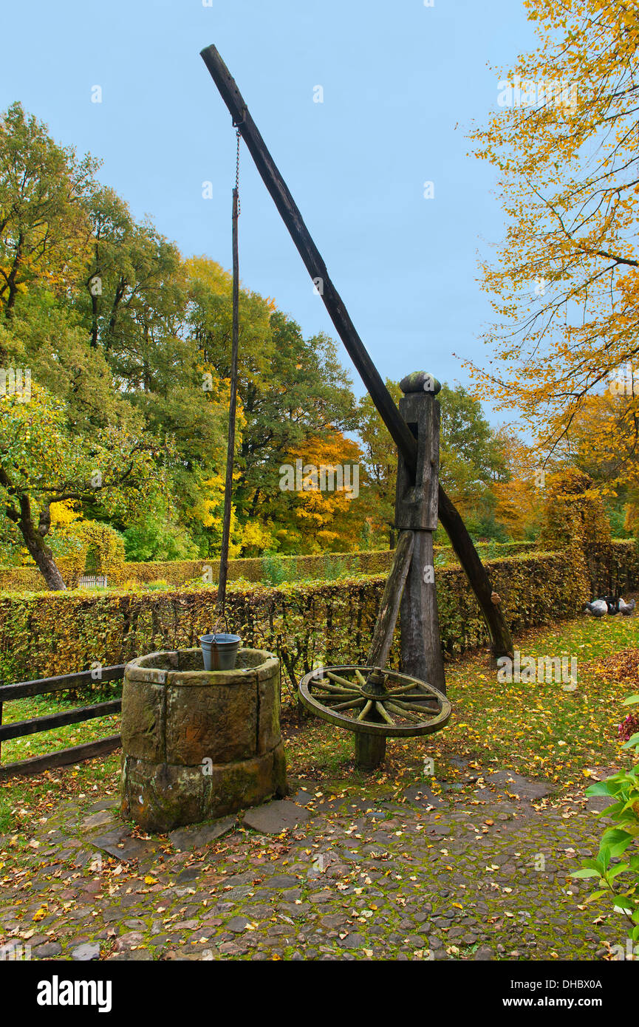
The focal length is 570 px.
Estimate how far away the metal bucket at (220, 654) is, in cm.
419.5
